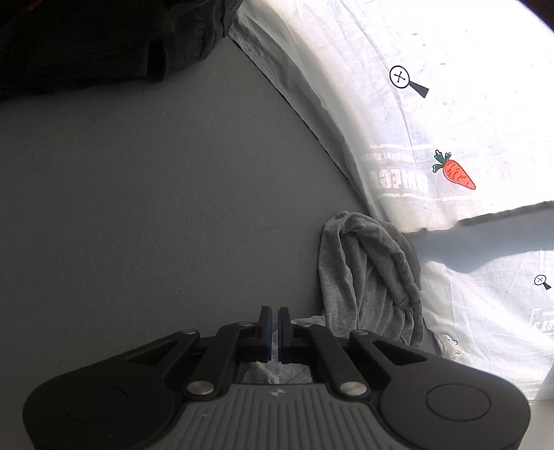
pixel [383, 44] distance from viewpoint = 20.3cm
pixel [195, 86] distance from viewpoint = 20.5cm
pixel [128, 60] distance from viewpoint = 13.1cm
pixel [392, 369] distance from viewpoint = 6.4cm
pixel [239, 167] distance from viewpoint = 22.6cm
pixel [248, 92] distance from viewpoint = 24.9cm
